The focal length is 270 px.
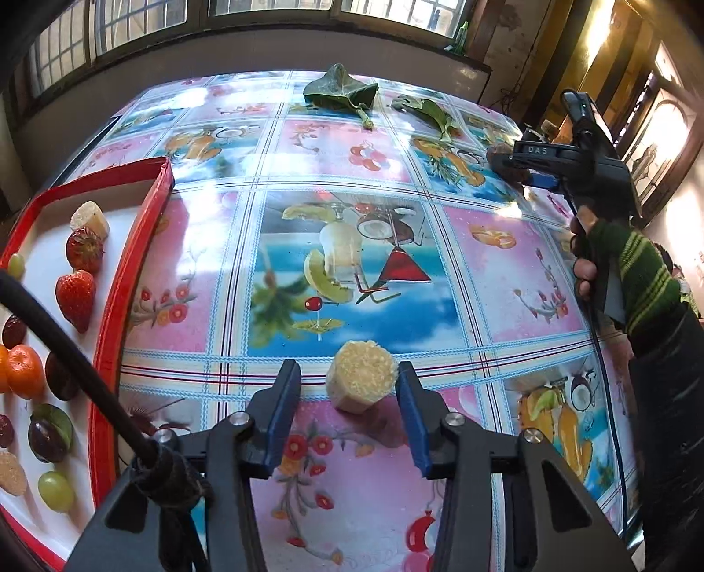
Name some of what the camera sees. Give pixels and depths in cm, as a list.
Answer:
- red tray (131,273): 11.5 cm
- bench (505,273): 18.6 cm

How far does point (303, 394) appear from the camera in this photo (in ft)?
0.392

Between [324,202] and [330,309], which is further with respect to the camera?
[324,202]

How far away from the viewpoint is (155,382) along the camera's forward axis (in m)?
0.106

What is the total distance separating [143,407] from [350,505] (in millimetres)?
110

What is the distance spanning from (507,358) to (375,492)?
0.367 ft

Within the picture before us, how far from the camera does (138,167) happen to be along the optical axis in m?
0.151

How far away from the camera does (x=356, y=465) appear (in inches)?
4.16

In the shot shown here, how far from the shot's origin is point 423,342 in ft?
0.472

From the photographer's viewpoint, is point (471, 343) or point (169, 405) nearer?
point (169, 405)

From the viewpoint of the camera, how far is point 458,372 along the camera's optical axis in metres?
0.138

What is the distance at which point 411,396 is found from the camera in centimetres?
9.0

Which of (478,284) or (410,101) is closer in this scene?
(478,284)

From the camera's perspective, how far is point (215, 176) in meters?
0.189

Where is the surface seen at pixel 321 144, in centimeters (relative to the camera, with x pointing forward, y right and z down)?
(23.4, -2.7, -14.9)

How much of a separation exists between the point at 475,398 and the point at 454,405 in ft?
0.049

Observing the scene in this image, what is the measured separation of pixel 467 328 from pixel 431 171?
169 millimetres

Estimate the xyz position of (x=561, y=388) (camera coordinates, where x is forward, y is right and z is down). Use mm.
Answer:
(141, 151, 65)
